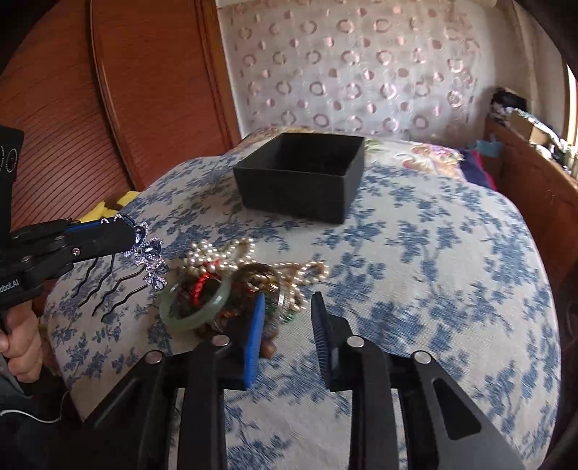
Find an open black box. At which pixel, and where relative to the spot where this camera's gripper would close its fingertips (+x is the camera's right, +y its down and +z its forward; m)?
[300, 195], offset (0.012, -0.085, 0.092)

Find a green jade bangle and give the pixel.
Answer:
(190,320)

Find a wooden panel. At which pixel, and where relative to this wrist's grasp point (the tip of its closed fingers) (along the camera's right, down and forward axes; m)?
(126, 109), offset (-0.671, -0.598, 0.485)

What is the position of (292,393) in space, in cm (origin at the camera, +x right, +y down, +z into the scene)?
(0.3, 9.5, 11.9)

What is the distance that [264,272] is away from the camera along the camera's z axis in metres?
0.166

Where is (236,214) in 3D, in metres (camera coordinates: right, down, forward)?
(-0.063, -0.037, 0.268)

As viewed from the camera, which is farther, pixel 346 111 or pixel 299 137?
pixel 346 111

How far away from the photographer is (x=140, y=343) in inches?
6.00

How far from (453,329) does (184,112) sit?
1286mm

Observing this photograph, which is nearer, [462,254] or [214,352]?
[214,352]

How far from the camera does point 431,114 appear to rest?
138.9 centimetres

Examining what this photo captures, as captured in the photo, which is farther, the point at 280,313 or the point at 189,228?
the point at 189,228

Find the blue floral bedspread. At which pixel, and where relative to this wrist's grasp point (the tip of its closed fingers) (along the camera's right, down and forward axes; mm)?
(434, 271), offset (129, -12, 37)

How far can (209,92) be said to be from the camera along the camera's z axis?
103.6 centimetres

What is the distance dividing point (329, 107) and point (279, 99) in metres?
0.501

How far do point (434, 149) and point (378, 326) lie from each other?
4.374ft

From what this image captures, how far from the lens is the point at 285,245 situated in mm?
216

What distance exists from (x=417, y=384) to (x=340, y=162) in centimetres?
28.8

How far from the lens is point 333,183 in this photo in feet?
0.635

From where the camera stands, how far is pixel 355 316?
0.152 meters

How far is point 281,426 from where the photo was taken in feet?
0.339
